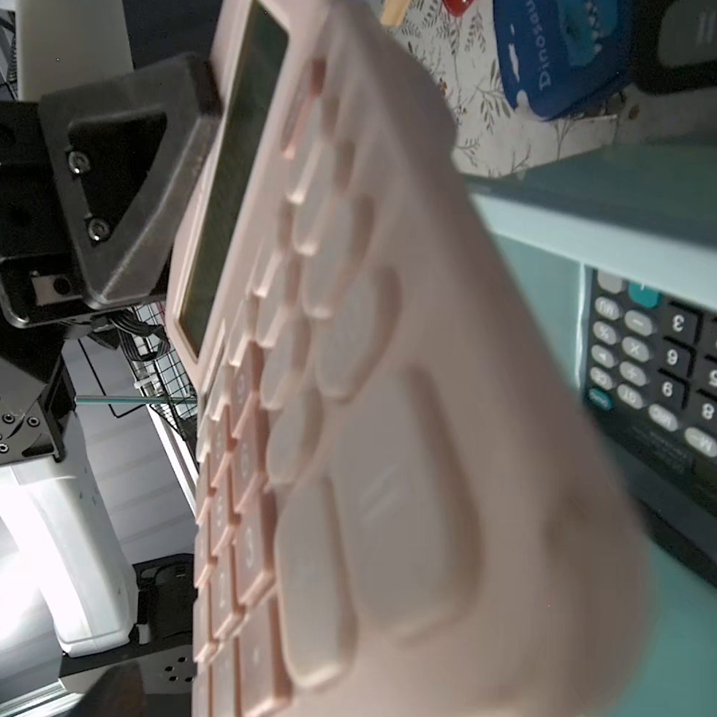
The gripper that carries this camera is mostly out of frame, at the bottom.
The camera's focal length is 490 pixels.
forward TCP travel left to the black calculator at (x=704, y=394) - 5.7 in
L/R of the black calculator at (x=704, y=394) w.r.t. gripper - Right
